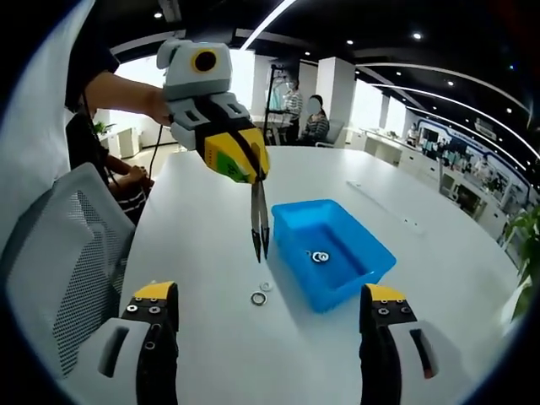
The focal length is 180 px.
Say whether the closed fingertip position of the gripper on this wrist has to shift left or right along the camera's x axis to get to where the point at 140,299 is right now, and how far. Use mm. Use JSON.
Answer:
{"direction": "left", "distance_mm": 102}

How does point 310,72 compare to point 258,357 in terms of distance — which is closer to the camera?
point 258,357

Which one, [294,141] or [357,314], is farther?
[294,141]

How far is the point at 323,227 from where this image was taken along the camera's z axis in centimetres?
31.8

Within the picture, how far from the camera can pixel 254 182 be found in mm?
127

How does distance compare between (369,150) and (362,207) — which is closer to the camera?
(362,207)

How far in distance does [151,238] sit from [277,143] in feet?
7.736

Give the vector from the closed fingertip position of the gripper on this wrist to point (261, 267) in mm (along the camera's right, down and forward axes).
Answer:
(-16, 23, 109)

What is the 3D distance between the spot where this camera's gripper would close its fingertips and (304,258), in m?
0.076

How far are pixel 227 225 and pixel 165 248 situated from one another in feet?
0.376

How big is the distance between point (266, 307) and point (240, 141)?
0.177 m

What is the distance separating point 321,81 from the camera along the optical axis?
3.551 m

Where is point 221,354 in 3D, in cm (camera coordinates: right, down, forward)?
(-4.9, 14.7, 12.6)

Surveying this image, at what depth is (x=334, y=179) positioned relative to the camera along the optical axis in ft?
1.783

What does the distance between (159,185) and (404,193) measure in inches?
31.53

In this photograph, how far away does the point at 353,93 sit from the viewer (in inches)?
138.91

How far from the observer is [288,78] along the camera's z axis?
5.220 ft

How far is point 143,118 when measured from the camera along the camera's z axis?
307.0 centimetres

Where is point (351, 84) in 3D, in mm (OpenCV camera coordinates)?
(2018, -3054, 3382)

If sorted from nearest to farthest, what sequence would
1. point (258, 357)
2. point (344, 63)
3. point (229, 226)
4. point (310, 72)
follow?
point (258, 357), point (229, 226), point (344, 63), point (310, 72)

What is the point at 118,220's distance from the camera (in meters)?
0.232

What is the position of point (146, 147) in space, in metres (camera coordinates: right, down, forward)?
(-3.104, -1.473, 3.478)

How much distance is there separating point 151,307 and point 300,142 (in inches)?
95.99

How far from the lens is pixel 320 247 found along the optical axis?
27.4 centimetres

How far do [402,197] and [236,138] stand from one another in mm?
598

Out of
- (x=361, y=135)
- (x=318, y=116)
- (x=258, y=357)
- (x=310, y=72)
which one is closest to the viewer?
(x=258, y=357)

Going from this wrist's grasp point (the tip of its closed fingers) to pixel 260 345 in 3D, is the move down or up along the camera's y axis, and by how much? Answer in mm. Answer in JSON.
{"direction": "down", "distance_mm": 80}
